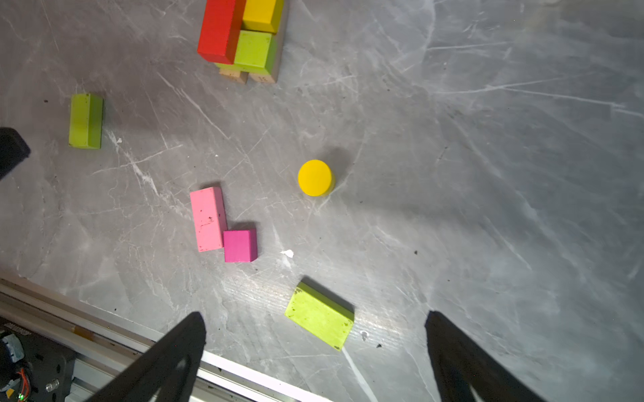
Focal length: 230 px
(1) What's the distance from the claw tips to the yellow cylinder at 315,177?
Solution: 4.7 inches.
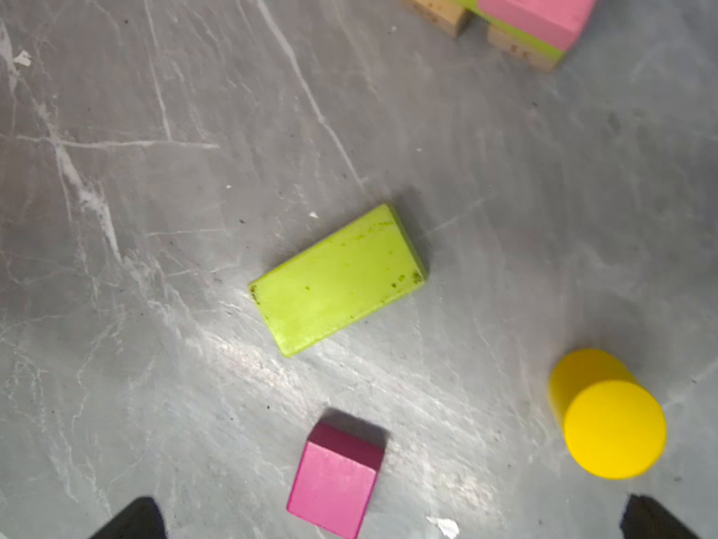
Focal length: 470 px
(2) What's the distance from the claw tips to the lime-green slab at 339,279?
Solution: 3.4 inches.
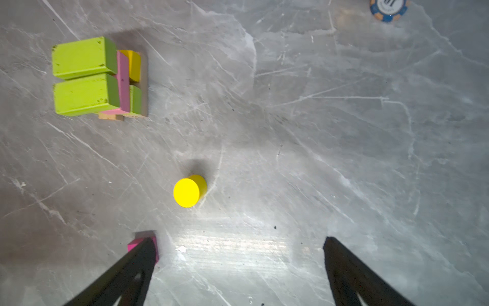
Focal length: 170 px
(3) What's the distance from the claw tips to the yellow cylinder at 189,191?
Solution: 4.3 inches.
